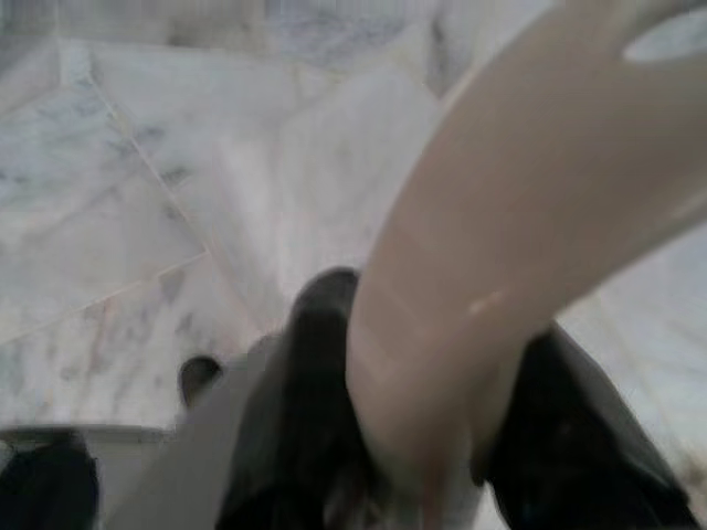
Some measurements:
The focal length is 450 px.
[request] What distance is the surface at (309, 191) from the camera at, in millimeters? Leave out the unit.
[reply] 635
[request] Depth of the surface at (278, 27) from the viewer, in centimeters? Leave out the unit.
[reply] 63.8
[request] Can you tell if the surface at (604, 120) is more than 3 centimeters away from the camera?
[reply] Yes.
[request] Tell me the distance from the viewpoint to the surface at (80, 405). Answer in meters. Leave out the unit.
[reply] 0.663
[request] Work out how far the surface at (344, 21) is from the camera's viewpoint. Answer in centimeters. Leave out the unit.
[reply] 63.1
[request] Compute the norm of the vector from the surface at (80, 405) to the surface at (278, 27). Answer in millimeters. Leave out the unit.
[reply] 626
